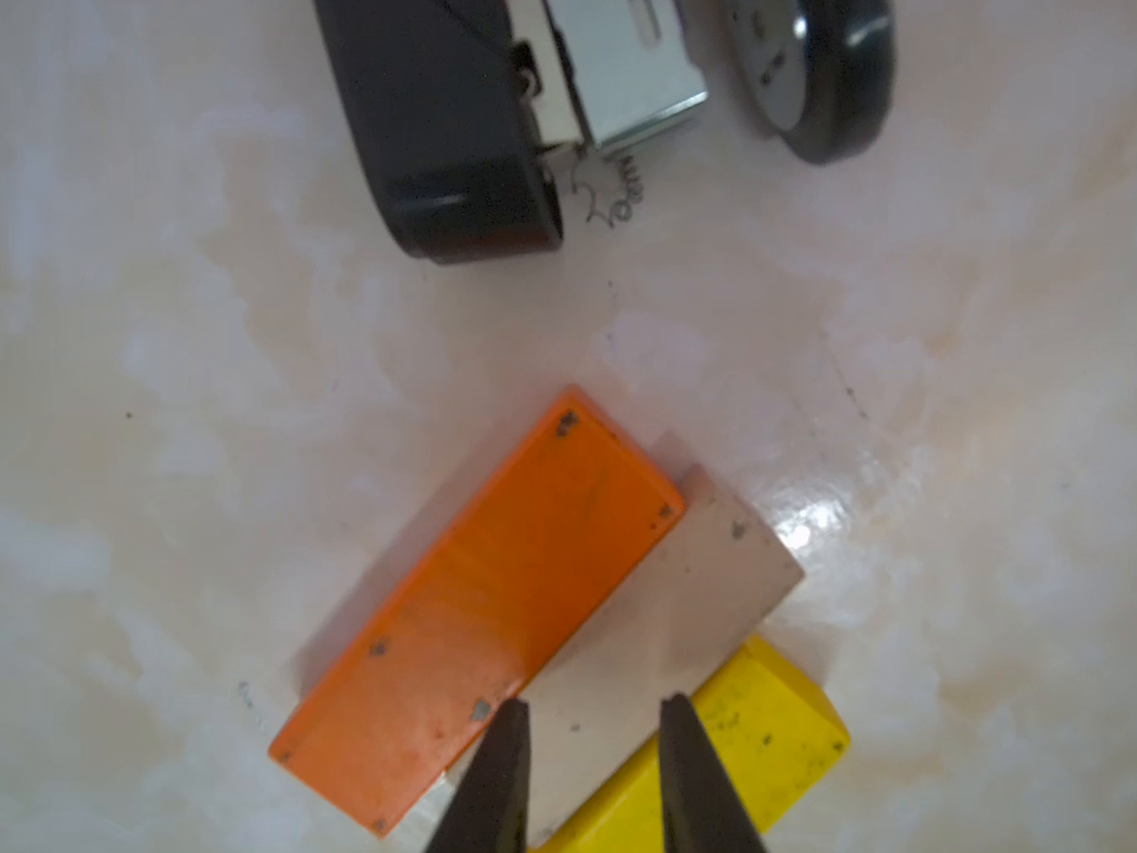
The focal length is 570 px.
- Suppose someone mistakenly exchanged the positions of the orange painted block seen at (567, 518) and the yellow painted block seen at (780, 735). Would the yellow painted block seen at (780, 735) end up on the left or right of the orange painted block seen at (567, 518) from this camera's view?
- Left.
- Trimming the picture strip by strip from its bottom, does the orange painted block seen at (567, 518) survive longer than the yellow painted block seen at (780, 735)?
- Yes.
- With x increasing rightward in the image, would sorting the list [the orange painted block seen at (567, 518), the yellow painted block seen at (780, 735)] by ascending x leave it unchanged?
- Yes.
